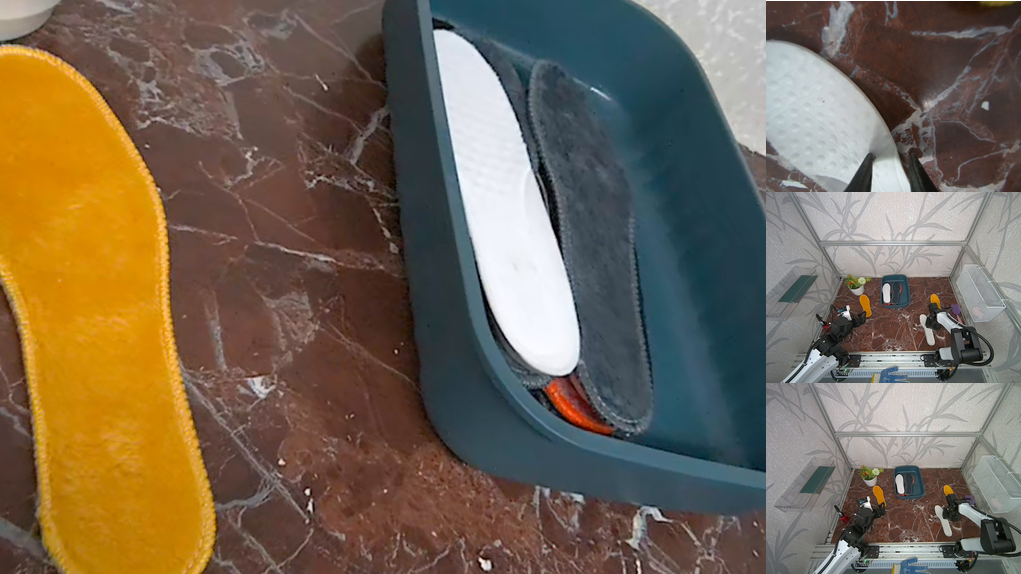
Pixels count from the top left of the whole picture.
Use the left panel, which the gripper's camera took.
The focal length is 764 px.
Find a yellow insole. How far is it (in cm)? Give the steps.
Position in the image: (87, 321)
Edges: (19, 340), (170, 304)
Size in pixels = √((170 - 19)² + (340 - 304)²) = 155 px
Real size ≈ 5.9 cm
Depth = focal length · real size / size in pixels = 764 · 5.9 / 155 = 29.1 cm
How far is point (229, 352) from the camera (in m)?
0.33
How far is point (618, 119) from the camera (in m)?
0.58
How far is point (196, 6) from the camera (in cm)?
43.4
